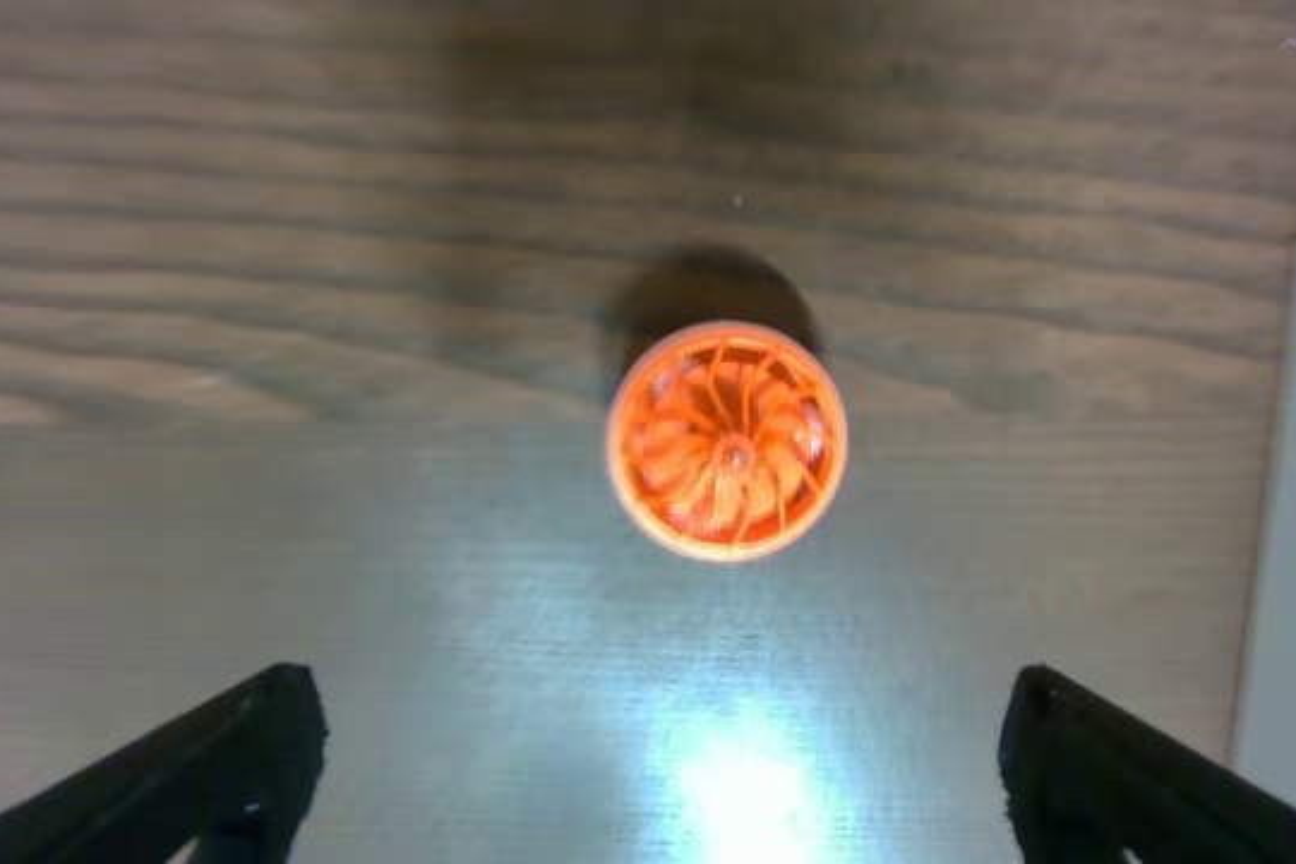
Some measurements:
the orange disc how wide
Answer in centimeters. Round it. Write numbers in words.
Five centimetres.
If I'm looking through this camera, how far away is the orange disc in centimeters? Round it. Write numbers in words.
Sixteen centimetres.
